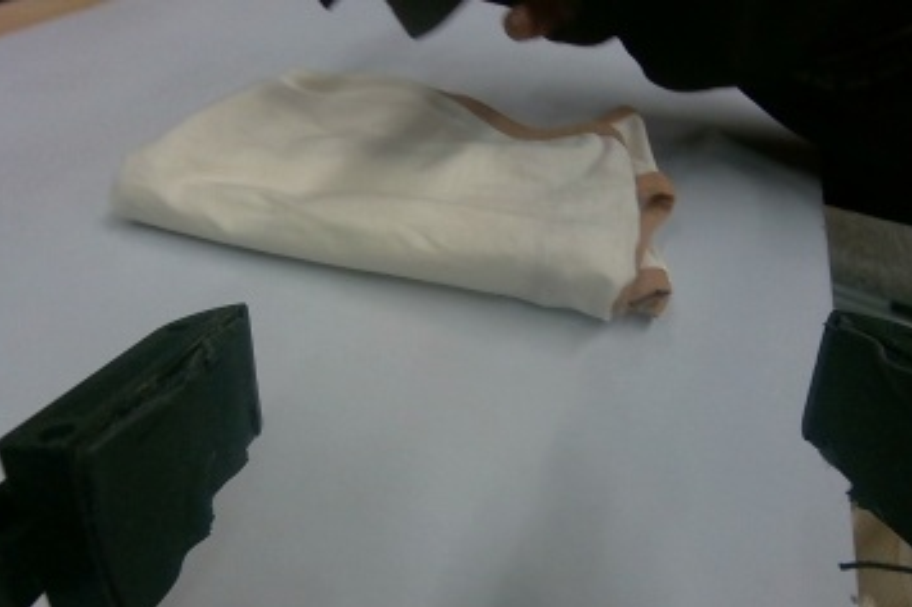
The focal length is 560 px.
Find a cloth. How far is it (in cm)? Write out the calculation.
Position in the image: (411, 203)
Endpoints: (140, 150), (666, 220)
Apparent size = √((666 - 140)² + (220 - 150)²) = 531 px
Real size ≈ 22.9 cm
Depth = focal length × real size / apparent size = 560 × 22.9 / 531 = 24.2 cm
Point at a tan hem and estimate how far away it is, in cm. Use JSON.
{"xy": [651, 218], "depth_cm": 24.7}
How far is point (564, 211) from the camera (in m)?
0.224
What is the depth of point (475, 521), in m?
0.160
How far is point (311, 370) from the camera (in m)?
0.190
